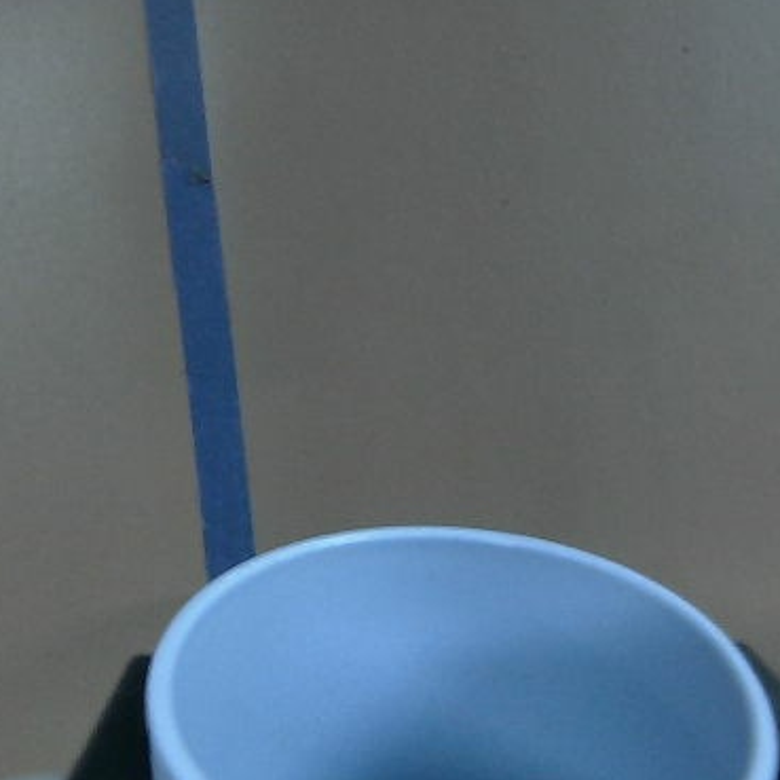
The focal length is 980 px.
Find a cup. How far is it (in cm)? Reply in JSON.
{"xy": [373, 681], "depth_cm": 14.9}
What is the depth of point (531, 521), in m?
0.201
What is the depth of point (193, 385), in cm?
19.7
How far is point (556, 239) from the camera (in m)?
0.204
